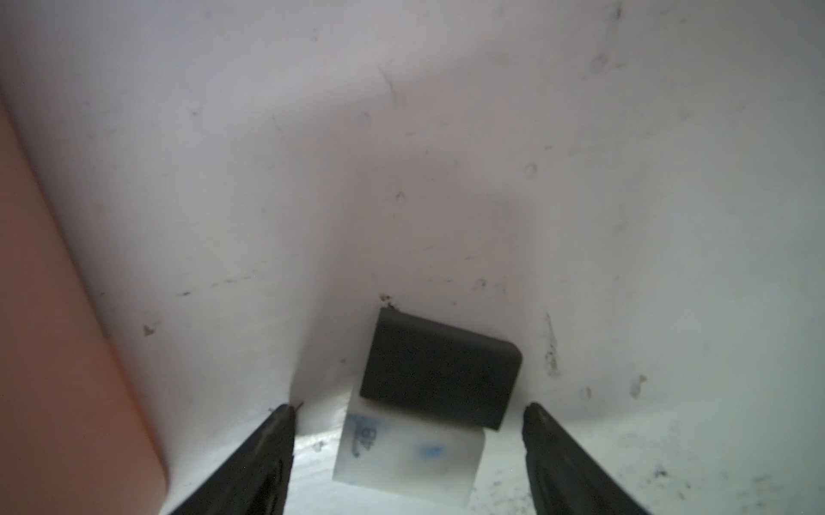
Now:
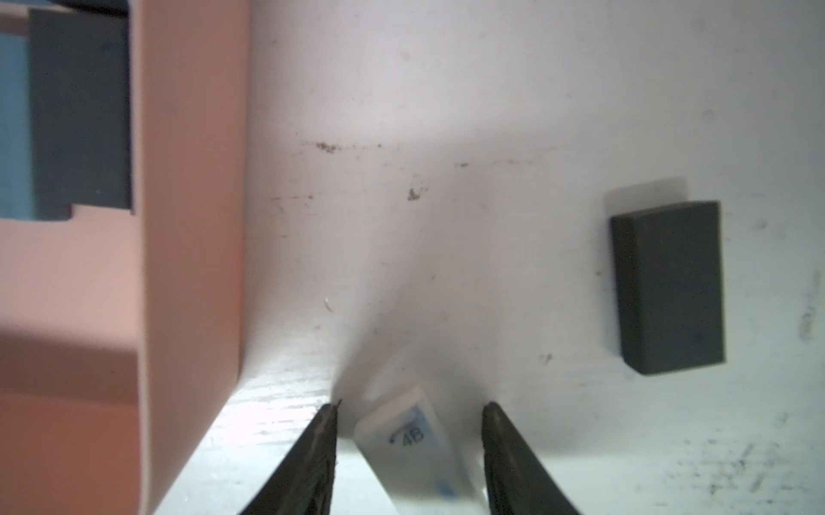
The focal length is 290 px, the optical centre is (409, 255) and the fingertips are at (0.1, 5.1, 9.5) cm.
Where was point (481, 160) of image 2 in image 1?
[202, 286]
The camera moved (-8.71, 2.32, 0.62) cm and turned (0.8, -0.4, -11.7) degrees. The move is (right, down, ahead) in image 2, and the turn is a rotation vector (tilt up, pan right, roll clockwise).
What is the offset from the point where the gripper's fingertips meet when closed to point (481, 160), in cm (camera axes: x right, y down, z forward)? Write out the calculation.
In image 1: (202, 286)
Lens distortion: small
Without the rotation = (202, 286) rotated by (-0.8, 0.4, 11.7) degrees = (203, 248)
Disparity in x = 203 - 481 = -278 px
Pixels from centre = 203 - 409 = -206 px
Depth = (focal length * move right - pixels from centre * move ahead) / disparity = (290 * (-8.71) - (-206) * 0.62) / (-278) = (-2525.9 - (-127.72)) / (-278) = -2398.18 / (-278) = 8.6 cm
Right of the camera: about 2.1 cm
Down from the camera: about -2.6 cm
Offset = (right, down, depth) - fingertips = (2.1, -2.6, 8.6) - (0.1, 5.1, 9.5) = (2.0, -7.7, -0.9) cm
Would the fingertips close on that exact spot? no
